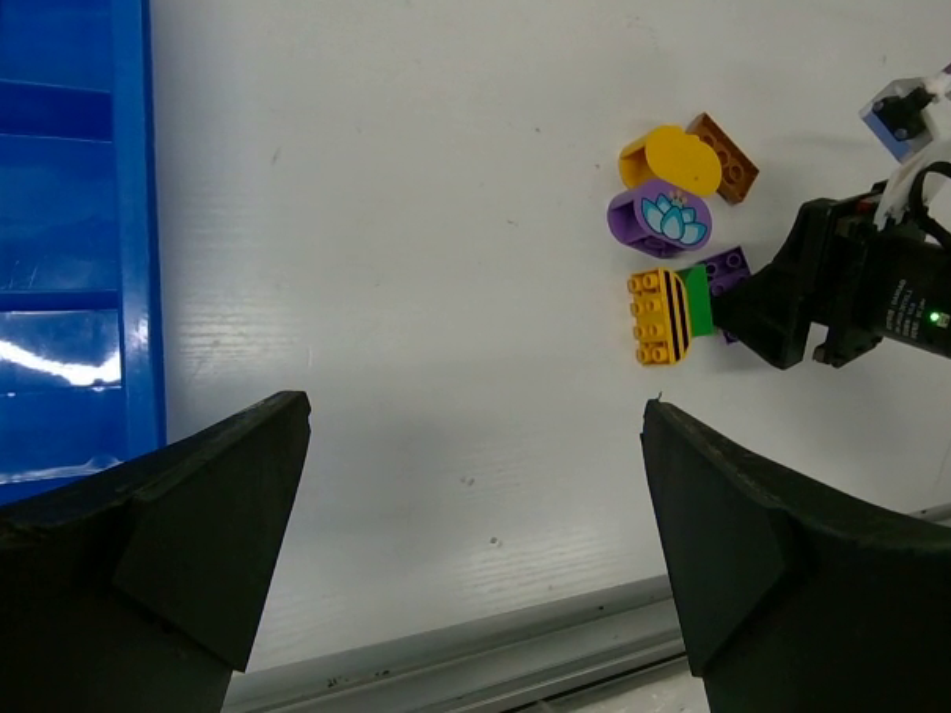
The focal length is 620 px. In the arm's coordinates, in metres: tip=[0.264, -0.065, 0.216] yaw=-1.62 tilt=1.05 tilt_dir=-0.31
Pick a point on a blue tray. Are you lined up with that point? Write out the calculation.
Blue tray: at (79, 376)
Spot straight below the gripper: (334, 408)
Gap right in the picture: about -0.119 m
Gap up in the picture: about 0.013 m
Picture right, in the arm's axes = (cos(yaw), sin(yaw)) = (cos(-1.62), sin(-1.62)) = (-0.049, -0.999)
Picture up, in the arm's axes = (-sin(yaw), cos(yaw)) = (0.999, -0.049)
Move = gap right * picture right + gap up * picture up = -0.119 * (-0.049, -0.999) + 0.013 * (0.999, -0.049) = (0.019, 0.118) m
New position = tip + move = (0.264, -0.065) + (0.019, 0.118) = (0.283, 0.053) m
Distance to move = sqrt(0.019^2 + 0.118^2) = 0.120 m
Lined up (within 0.02 m)? 0.120 >= 0.02, so no
